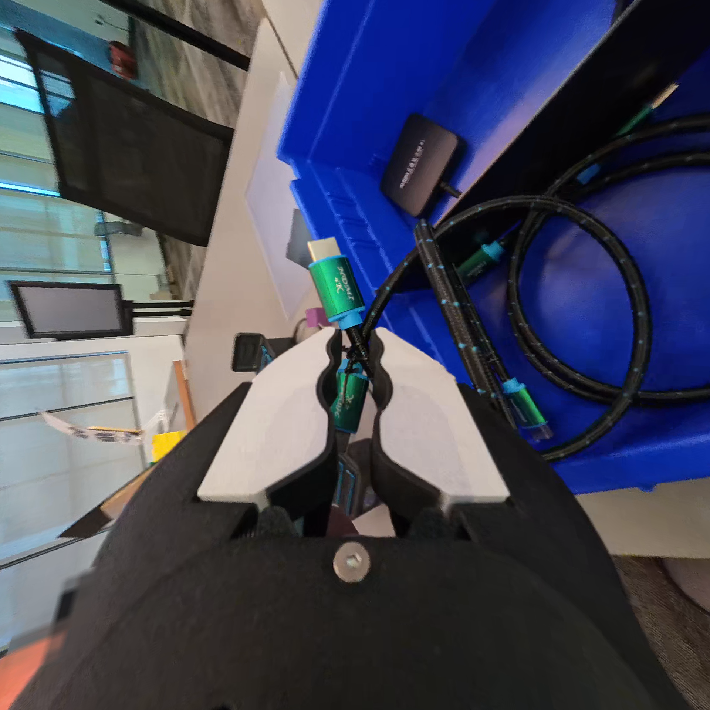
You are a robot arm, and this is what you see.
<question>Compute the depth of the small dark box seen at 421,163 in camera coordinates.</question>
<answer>232 mm.</answer>
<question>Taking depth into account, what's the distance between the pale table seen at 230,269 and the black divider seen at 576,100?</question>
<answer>696 mm.</answer>
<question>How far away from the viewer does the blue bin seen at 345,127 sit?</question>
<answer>230 mm.</answer>
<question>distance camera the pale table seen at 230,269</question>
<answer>695 mm.</answer>
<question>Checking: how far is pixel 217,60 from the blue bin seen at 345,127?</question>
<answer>3265 mm.</answer>
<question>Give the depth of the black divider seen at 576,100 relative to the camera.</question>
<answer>119 mm.</answer>
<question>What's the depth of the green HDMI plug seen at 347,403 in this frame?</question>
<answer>131 mm.</answer>
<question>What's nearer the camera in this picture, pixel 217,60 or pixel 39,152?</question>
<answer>Pixel 217,60.</answer>
